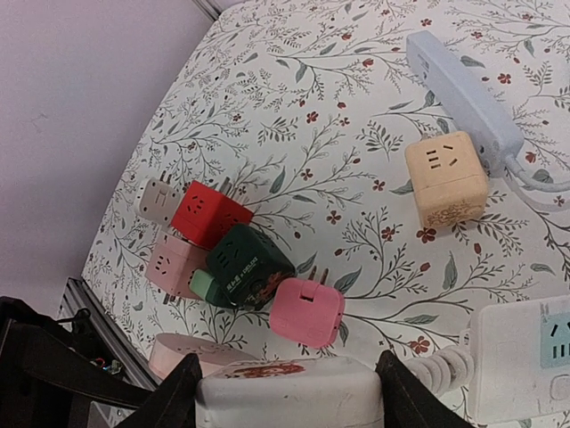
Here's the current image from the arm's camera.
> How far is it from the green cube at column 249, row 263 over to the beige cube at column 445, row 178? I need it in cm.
Approximately 17.3 centimetres.
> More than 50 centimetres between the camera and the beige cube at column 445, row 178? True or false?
False.
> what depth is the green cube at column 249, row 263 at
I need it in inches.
That's 10.2 inches.
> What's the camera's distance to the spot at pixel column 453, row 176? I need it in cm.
I'd say 19.8 centimetres.
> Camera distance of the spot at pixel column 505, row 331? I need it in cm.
I'd say 15.0 centimetres.
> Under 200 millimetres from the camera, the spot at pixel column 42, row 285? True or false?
False.
